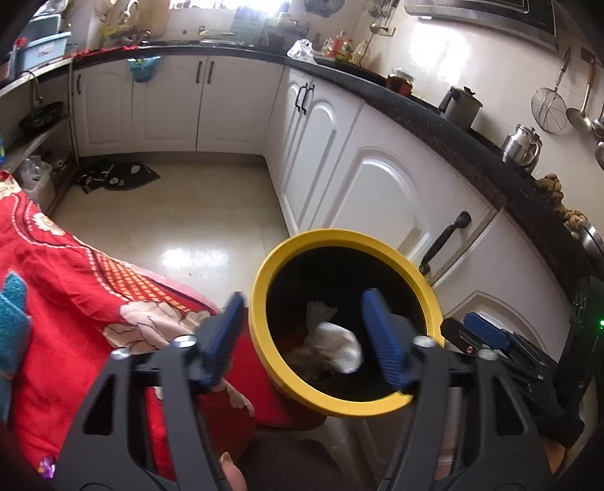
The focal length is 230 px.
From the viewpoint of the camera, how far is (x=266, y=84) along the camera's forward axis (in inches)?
40.89

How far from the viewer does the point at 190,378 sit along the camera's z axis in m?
0.06

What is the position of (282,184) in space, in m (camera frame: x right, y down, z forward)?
(-0.088, -0.255, 1.029)

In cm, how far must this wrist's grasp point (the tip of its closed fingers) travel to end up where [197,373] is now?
7.6

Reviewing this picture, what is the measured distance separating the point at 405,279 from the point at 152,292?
0.34 m

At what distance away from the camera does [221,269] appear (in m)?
0.86

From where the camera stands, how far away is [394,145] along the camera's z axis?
0.39 meters

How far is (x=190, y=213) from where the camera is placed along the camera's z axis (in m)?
1.01

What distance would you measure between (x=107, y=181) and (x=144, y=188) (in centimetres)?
26.5

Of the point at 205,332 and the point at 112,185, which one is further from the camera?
the point at 112,185

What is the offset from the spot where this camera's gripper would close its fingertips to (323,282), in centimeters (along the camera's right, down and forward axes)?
(3.9, 4.1, 28.4)

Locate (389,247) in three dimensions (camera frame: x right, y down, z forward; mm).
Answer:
(143, 11, 363)

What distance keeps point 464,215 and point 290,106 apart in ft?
2.99

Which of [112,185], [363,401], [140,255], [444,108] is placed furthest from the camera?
[112,185]

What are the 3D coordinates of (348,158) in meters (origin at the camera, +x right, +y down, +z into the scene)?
(0.115, -0.204, 0.544)

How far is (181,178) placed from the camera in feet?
3.82

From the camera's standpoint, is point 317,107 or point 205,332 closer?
point 205,332

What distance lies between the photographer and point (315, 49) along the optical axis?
1.23 m

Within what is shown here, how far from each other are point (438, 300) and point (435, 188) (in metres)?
0.17

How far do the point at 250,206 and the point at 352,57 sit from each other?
3.798ft

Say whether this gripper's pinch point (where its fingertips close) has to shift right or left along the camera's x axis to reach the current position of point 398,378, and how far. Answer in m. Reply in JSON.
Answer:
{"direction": "right", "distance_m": 0.034}

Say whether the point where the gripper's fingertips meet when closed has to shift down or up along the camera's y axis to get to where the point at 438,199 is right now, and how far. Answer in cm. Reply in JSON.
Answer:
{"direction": "up", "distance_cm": 9.8}

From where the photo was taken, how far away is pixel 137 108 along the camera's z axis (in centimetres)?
87.9

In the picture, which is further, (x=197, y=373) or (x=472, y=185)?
(x=472, y=185)

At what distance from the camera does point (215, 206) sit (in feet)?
3.58

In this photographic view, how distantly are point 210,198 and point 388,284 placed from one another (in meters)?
1.02

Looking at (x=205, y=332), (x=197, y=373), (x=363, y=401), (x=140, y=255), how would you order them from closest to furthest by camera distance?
(x=197, y=373) < (x=205, y=332) < (x=363, y=401) < (x=140, y=255)
